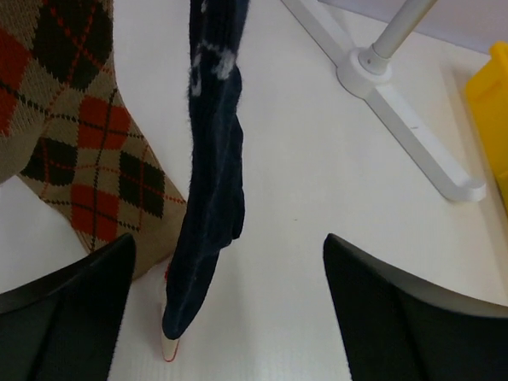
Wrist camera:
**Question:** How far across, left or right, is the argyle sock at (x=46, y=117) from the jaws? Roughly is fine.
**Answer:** 8 centimetres to the left

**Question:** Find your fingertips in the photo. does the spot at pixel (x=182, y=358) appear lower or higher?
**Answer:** lower

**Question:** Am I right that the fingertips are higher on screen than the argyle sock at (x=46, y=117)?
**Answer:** no

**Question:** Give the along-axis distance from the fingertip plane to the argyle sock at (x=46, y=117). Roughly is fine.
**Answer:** about 4 centimetres

